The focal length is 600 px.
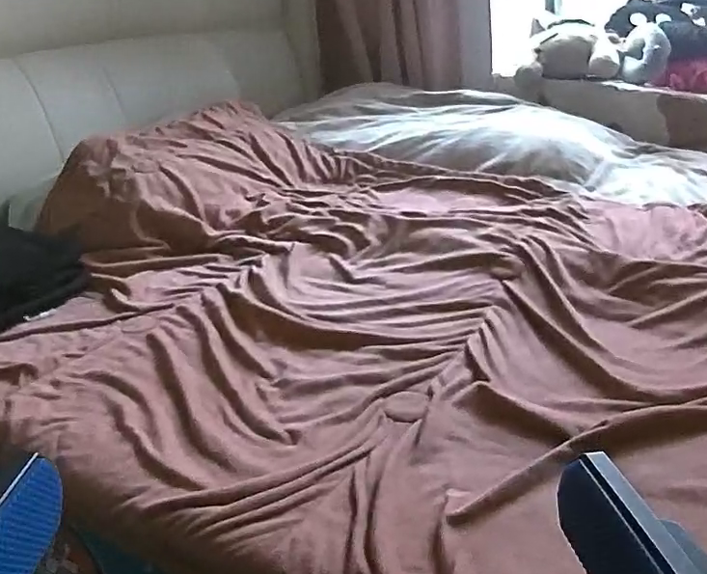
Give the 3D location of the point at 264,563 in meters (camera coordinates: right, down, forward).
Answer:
(-0.056, 0.179, 0.365)

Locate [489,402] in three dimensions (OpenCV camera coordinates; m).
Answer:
(0.114, 0.095, 0.494)

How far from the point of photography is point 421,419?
1.616 ft

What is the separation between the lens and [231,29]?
1.601 metres

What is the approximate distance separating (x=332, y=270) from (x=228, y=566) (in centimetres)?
47.4

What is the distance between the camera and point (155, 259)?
2.757 feet

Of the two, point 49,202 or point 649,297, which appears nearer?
point 649,297

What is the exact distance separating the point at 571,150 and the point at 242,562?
93.0cm

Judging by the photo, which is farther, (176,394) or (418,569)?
(176,394)

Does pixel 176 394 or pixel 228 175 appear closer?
pixel 176 394

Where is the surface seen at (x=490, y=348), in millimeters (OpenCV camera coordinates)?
(133, 59, 580)

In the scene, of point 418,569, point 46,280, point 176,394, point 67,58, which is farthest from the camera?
point 67,58

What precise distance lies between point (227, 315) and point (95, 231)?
35.3cm

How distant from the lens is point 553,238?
0.796 meters

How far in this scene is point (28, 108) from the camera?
1.080 m

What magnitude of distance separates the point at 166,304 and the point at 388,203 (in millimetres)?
420

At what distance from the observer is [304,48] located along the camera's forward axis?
1.868 meters

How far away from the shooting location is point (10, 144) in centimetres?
104.9

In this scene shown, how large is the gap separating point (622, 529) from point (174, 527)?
379 millimetres

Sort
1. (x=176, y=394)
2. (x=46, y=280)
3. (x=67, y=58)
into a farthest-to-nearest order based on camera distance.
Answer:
(x=67, y=58) > (x=46, y=280) > (x=176, y=394)

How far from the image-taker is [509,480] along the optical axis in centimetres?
40.4

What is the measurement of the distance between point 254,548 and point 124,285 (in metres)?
0.494

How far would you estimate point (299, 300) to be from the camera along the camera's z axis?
2.354 ft
